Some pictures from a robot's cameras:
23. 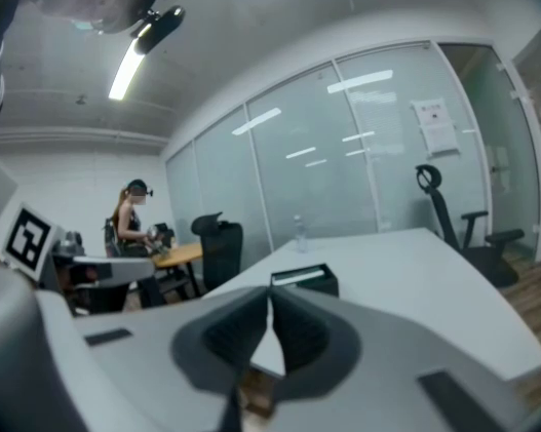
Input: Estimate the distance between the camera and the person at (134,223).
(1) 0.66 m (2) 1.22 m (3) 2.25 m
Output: 2
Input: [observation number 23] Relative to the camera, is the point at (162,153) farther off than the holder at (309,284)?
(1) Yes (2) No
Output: 1
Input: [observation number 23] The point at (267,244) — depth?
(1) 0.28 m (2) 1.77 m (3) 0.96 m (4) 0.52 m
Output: 2
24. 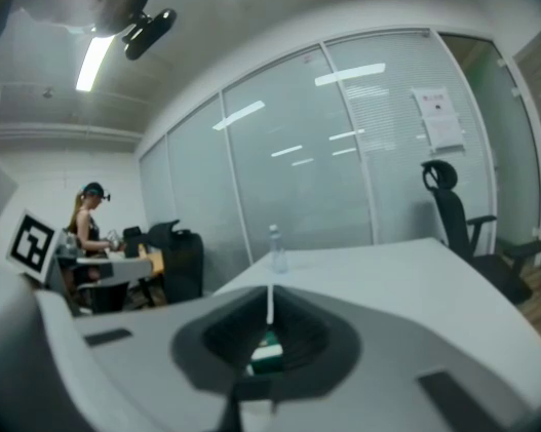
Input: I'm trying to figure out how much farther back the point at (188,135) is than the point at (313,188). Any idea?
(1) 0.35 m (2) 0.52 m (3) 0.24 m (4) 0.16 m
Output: 2
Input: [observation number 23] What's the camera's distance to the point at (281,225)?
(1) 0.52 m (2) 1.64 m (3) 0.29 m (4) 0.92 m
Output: 2
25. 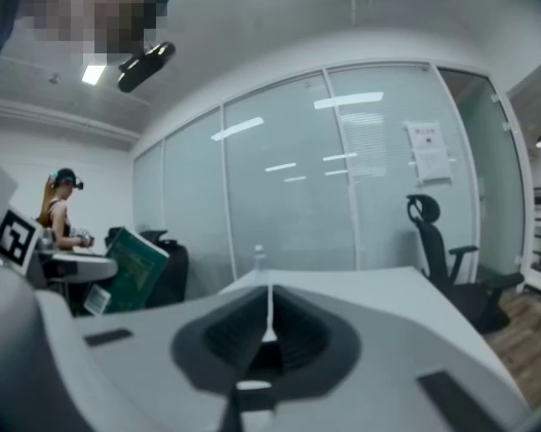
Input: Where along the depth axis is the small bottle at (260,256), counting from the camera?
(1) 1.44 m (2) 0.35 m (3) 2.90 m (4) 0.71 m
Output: 4
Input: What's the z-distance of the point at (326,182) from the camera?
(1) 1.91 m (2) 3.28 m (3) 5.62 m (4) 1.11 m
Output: 4
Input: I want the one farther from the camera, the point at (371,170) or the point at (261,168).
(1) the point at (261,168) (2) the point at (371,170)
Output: 1
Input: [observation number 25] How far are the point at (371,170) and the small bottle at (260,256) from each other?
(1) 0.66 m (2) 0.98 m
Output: 2
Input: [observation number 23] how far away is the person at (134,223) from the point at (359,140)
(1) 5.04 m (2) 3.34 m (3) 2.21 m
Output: 3
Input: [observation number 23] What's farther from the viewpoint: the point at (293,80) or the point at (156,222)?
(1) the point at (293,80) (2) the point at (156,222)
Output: 2
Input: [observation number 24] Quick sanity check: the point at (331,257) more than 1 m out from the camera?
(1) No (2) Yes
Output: 1
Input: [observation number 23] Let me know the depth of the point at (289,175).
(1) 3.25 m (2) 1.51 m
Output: 2
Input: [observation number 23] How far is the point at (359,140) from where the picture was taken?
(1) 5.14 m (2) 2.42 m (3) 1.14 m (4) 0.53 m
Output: 3
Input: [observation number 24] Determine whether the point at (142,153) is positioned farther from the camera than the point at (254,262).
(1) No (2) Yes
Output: 2
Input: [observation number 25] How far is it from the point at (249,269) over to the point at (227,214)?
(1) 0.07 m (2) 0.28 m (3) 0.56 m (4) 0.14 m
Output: 3
